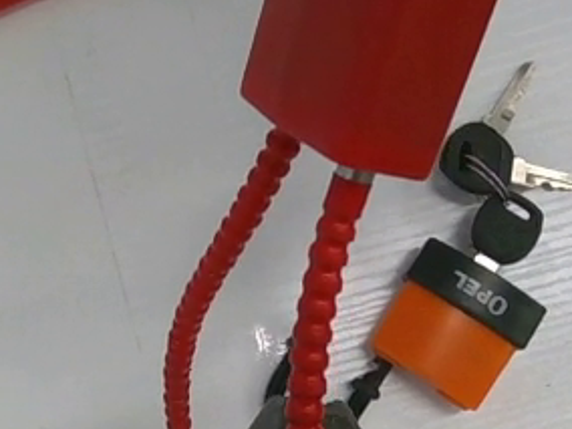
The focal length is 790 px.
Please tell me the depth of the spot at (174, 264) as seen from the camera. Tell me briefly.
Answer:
Estimated at 27.0 centimeters.
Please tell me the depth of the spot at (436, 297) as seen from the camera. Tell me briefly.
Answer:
Estimated at 25.0 centimeters.
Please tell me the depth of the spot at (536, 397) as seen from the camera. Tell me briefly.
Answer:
Estimated at 26.4 centimeters.
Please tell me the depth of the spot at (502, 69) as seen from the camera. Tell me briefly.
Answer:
Estimated at 29.0 centimeters.
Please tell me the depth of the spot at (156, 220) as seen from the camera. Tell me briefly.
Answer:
Estimated at 27.3 centimeters.
